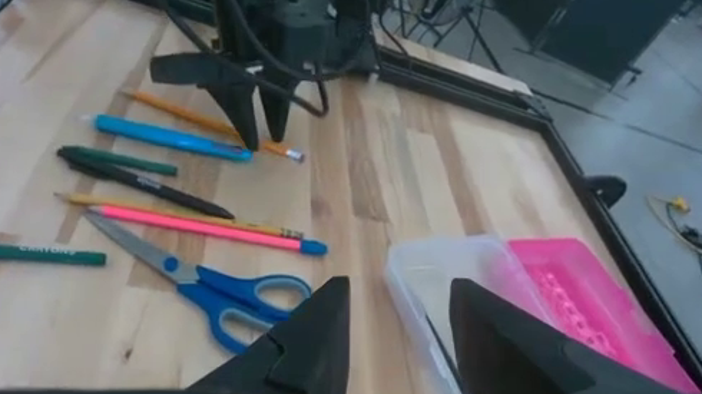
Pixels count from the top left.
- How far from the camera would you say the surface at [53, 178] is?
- 36 centimeters
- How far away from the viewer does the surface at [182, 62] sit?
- 37 centimeters
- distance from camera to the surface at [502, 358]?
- 8 centimeters
